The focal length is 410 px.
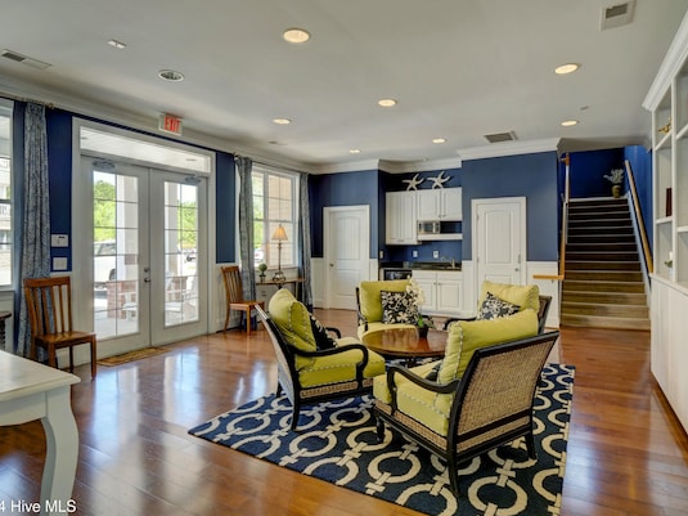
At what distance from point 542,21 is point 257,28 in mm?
2043

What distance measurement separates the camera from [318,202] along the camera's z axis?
28.3 ft

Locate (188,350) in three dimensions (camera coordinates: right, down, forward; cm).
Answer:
(-193, 116, 529)

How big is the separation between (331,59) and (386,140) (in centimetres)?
291

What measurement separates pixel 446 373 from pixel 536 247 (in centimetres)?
497

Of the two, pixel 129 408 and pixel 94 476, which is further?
pixel 129 408

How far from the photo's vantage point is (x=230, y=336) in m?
6.07

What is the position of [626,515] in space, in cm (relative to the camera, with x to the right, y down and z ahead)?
(138, 126, 193)

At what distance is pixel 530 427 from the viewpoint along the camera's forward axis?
243 cm

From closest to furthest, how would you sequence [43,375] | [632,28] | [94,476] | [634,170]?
[43,375], [94,476], [632,28], [634,170]

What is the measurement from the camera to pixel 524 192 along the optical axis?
6418mm

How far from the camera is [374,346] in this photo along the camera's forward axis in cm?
331

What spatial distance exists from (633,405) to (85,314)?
5.53 meters

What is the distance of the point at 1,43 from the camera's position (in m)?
3.36

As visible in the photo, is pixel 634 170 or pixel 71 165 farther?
pixel 634 170

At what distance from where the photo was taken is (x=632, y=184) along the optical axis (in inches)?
302

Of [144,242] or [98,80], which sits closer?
[98,80]

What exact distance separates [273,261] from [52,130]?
3.98m

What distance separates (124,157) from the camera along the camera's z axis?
204 inches

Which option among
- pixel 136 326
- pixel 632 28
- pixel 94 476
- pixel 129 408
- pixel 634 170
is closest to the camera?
pixel 94 476

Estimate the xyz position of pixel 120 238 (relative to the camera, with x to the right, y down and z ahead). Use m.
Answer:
(-2.72, -0.24, 5.22)

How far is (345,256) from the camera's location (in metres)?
8.39

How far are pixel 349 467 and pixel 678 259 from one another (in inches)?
118
